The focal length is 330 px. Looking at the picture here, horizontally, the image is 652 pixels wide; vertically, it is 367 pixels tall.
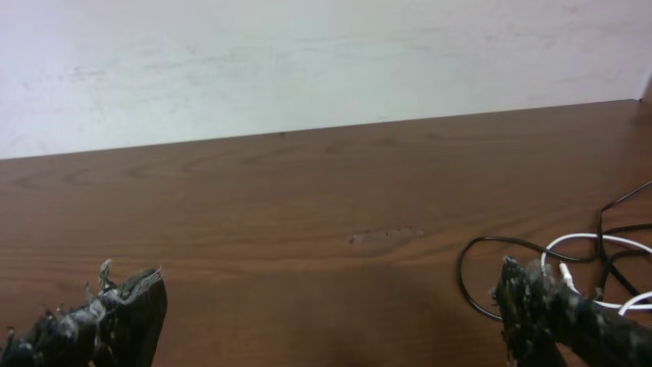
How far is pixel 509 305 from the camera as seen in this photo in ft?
0.29

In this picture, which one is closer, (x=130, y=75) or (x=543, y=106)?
(x=130, y=75)

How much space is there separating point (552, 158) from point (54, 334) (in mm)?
543

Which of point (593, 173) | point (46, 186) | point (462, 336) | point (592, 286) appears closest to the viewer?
point (462, 336)

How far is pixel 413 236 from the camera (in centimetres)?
35.0

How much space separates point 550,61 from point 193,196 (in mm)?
629

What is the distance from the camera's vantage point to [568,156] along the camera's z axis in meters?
0.45

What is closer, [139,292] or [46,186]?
[139,292]

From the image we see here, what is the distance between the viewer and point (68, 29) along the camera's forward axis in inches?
20.46

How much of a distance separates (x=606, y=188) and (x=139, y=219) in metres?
0.57

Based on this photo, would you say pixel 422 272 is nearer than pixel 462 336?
No

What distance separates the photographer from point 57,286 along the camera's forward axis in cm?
33.6

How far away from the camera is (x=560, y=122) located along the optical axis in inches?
21.47

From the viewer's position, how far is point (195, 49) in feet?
1.76

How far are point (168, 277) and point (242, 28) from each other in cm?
39.0

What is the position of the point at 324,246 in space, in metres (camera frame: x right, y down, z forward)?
(0.002, 0.067, 0.349)

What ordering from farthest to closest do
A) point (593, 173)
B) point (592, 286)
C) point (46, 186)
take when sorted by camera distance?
1. point (46, 186)
2. point (593, 173)
3. point (592, 286)

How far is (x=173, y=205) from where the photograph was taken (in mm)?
444

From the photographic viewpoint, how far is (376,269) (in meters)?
0.32

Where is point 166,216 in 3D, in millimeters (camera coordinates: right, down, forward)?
(-200, 44, 422)

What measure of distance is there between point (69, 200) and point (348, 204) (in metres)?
0.41

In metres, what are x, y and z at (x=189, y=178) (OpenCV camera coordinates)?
(-0.201, -0.005, 0.500)

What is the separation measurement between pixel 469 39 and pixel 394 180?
0.959 ft
